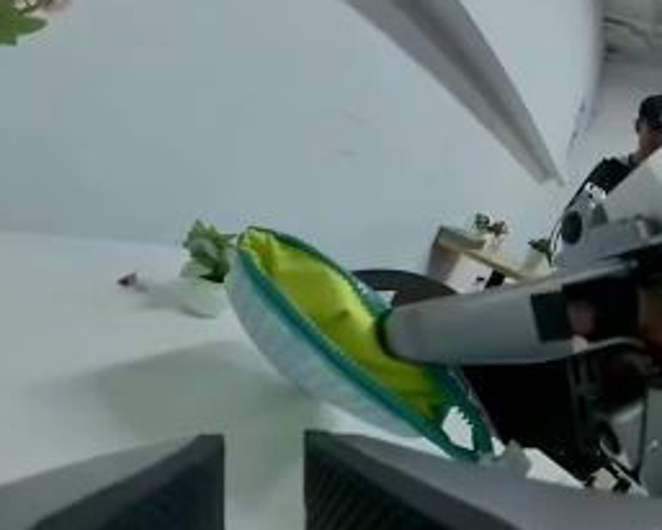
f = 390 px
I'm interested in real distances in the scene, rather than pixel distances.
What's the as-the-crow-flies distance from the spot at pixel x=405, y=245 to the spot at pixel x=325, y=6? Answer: ~1078 mm
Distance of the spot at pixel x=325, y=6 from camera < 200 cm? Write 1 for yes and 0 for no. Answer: 1
